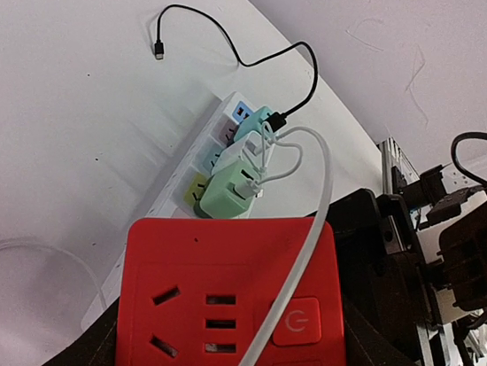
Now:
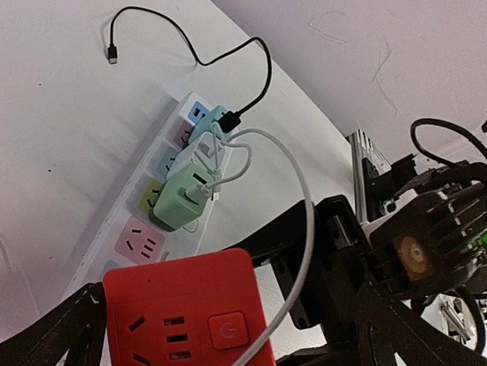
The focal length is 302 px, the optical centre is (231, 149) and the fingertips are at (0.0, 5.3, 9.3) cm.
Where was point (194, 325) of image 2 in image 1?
[248, 309]
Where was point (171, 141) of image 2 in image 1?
[216, 138]
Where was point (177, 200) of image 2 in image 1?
[225, 194]
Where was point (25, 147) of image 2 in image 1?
[72, 136]
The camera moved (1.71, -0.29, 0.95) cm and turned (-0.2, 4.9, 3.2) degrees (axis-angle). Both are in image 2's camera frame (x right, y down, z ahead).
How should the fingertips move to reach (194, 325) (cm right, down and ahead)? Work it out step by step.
Match in image 1: (248, 309)
Lens distortion: too large to triangulate
Depth ~ 9.1 cm
Right of the camera ~ -1.3 cm
Down from the camera ~ 6.0 cm
From the fingertips = (right, down, depth) - fingertips = (-1.3, 6.0, 9.1) - (0.0, 5.3, 9.3) = (-1.3, 0.7, -0.2) cm
Is that point where the fingertips would close? yes
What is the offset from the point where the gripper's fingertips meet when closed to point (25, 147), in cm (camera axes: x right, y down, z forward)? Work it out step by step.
Match in image 1: (72, 136)
Lens distortion: too large to triangulate
Depth ~ 21.3 cm
Right of the camera ~ -17.3 cm
Down from the camera ~ -0.2 cm
From the fingertips = (right, down, depth) - fingertips = (-17.3, -0.2, 21.3) - (0.0, 5.3, 9.3) = (-17.3, -5.5, 12.0) cm
Is that point where the fingertips would close? no
